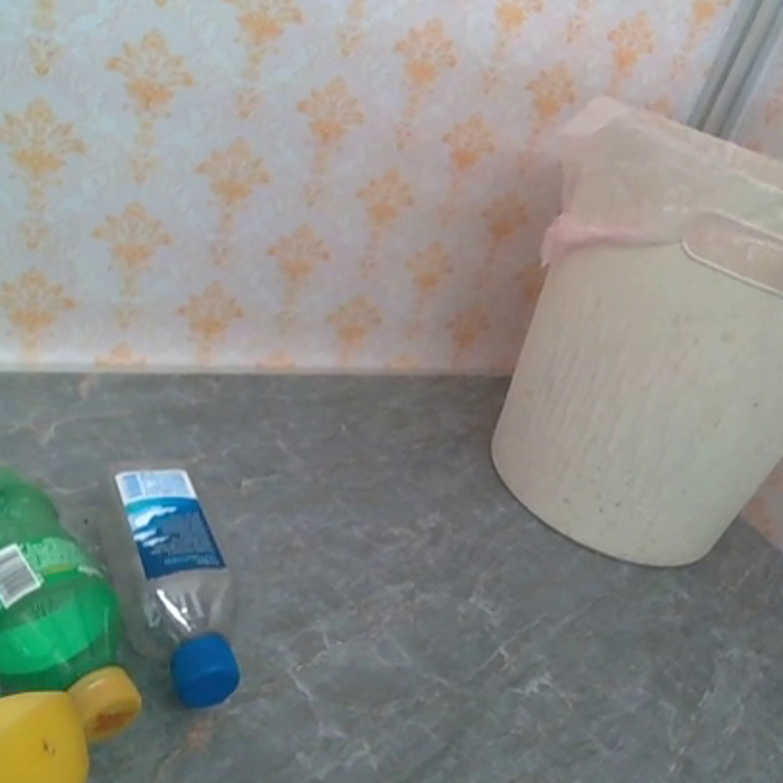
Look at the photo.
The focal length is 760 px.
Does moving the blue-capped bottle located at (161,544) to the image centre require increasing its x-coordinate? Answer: yes
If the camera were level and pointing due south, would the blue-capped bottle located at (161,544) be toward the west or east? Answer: east
